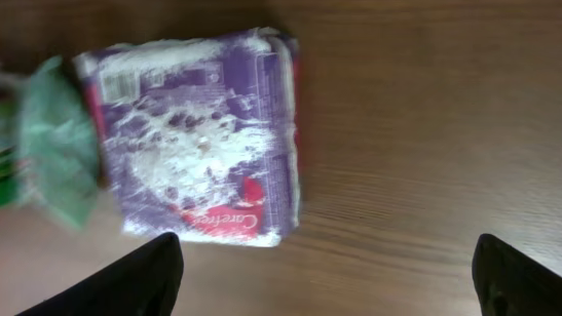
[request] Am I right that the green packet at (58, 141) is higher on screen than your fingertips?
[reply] yes
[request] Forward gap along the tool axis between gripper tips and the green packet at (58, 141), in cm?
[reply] about 14.4 centimetres
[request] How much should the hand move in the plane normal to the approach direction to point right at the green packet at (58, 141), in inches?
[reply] left 7.7 inches, down 1.4 inches
